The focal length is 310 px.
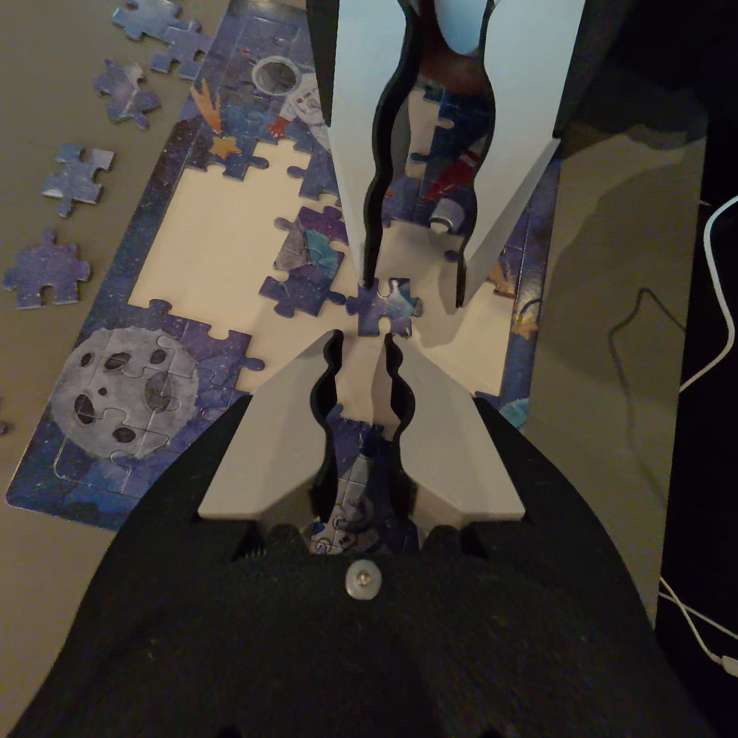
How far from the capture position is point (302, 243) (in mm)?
162

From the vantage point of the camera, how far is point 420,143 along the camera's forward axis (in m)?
0.178

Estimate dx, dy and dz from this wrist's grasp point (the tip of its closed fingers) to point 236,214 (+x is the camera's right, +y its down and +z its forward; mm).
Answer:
(-70, -67, 11)

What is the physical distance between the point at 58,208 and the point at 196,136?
0.079 m

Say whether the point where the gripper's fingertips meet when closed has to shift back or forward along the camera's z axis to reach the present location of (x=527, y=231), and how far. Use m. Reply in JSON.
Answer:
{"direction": "forward", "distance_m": 0.019}

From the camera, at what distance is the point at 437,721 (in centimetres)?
3.8

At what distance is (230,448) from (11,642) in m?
0.144

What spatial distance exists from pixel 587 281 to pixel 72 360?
0.859 feet

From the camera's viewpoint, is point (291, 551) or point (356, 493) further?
point (356, 493)

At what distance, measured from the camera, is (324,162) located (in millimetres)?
172

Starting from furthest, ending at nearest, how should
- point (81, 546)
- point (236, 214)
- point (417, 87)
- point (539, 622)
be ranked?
point (417, 87), point (236, 214), point (81, 546), point (539, 622)

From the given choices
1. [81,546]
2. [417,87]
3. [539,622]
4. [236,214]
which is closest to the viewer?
[539,622]

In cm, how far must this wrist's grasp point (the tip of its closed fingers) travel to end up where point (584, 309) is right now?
11.7

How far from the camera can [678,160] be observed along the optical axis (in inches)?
7.35

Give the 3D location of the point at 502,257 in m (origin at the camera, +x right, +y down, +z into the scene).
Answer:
(0.072, -0.060, 0.168)

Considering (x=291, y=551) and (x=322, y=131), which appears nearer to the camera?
(x=291, y=551)

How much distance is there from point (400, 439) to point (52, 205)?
0.212 meters

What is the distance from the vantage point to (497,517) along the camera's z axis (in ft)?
0.209

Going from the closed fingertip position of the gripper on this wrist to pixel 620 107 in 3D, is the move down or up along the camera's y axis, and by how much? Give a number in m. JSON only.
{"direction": "up", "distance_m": 0.148}

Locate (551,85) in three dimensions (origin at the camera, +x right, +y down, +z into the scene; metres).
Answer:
(0.054, -0.083, 0.091)

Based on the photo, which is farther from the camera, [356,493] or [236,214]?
[236,214]

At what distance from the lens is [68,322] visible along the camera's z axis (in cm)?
14.7

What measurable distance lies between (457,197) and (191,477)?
182 millimetres

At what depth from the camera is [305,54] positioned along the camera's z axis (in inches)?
7.30

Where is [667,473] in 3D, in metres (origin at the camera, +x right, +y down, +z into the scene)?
(0.145, 0.051, 0.151)

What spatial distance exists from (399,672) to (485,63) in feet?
0.480

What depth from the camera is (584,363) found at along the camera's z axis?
0.522ft
